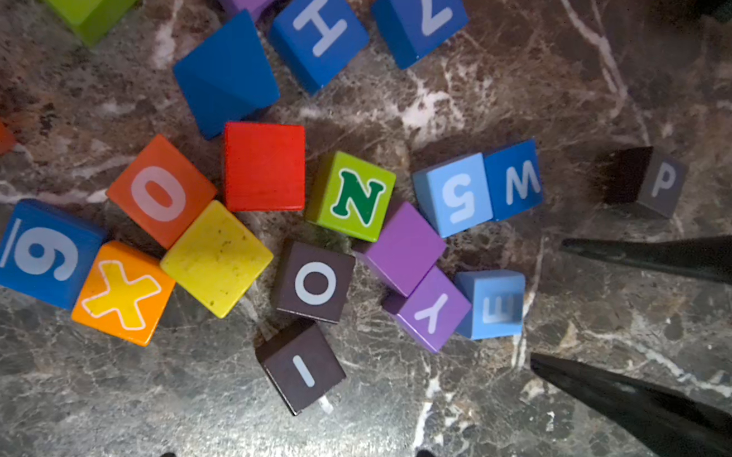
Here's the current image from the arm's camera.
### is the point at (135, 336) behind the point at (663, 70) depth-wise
No.

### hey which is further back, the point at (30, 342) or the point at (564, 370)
The point at (564, 370).

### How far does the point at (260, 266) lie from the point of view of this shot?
13.3 cm.

